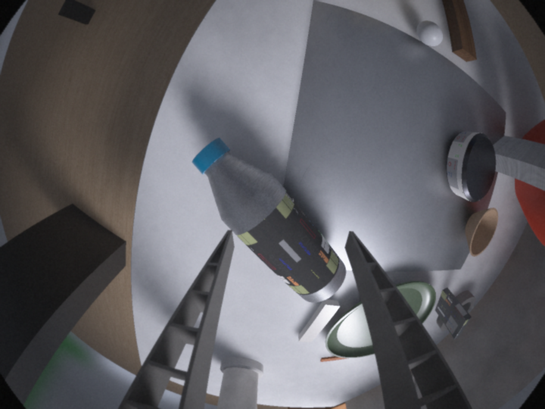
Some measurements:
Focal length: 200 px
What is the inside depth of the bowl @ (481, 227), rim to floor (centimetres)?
2.6
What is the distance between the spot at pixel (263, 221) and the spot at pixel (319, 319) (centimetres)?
19.2
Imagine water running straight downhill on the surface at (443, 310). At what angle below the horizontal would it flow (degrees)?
90
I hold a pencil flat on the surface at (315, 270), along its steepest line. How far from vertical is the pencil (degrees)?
70
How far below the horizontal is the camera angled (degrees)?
70
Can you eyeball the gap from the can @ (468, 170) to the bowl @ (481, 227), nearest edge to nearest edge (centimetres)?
3.0
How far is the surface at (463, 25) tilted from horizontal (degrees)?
0
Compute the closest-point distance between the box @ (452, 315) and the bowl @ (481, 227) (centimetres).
8.9
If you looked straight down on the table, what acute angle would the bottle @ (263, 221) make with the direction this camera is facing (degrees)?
42
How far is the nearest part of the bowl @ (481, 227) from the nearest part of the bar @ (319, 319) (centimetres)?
21.1
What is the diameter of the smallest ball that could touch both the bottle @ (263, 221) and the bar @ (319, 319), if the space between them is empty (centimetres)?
5.9
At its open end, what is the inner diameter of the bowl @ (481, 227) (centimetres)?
7.4
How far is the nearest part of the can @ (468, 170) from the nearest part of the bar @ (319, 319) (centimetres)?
21.1
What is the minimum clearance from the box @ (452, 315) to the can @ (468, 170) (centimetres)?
18.9
